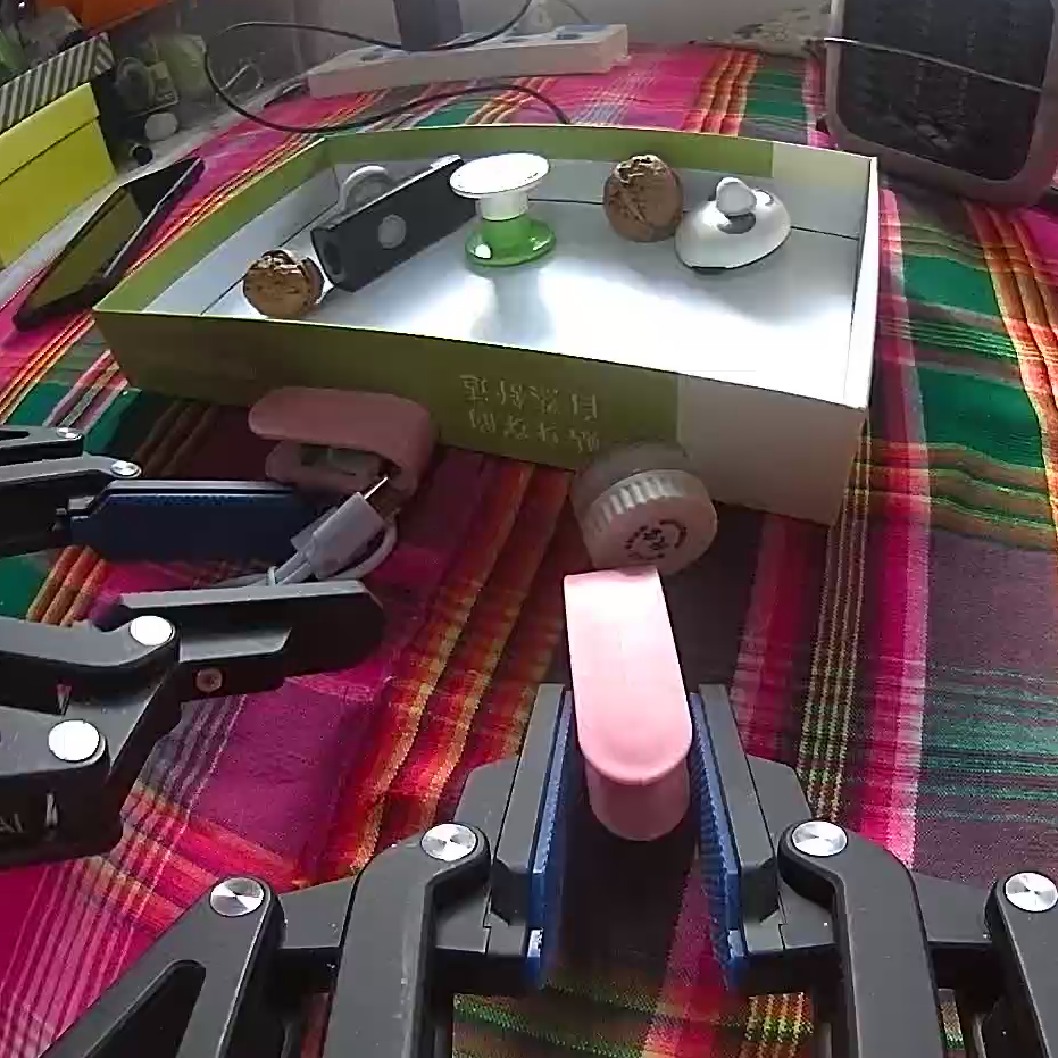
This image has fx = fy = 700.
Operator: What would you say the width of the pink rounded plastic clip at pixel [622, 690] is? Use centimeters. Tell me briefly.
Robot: Measured across, the pink rounded plastic clip at pixel [622, 690] comes to 1.7 centimeters.
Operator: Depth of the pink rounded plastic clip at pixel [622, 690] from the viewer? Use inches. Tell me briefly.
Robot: The pink rounded plastic clip at pixel [622, 690] appears at a camera distance of 4.2 inches.
